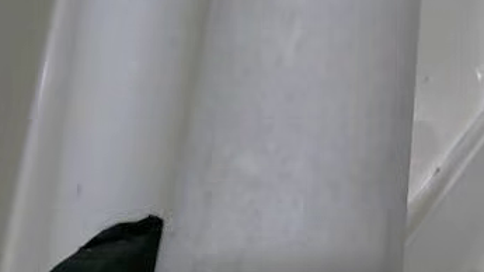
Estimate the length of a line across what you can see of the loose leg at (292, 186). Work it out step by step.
Actual size ~ 3.2 cm
Opposite edges: (183, 179), (404, 195)
Size in pixels = sqrt((404 - 183)**2 + (195 - 179)**2) = 222 px
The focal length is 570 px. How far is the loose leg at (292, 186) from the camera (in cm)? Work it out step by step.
Depth = focal length * actual size / size in pixels = 570 * 3.2 / 222 = 8.2 cm
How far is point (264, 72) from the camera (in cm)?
7.9
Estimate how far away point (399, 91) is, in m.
0.083
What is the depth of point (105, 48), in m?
0.125
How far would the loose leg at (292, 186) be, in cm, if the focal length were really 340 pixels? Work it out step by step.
Depth = focal length * actual size / size in pixels = 340 * 3.2 / 222 = 4.9 cm
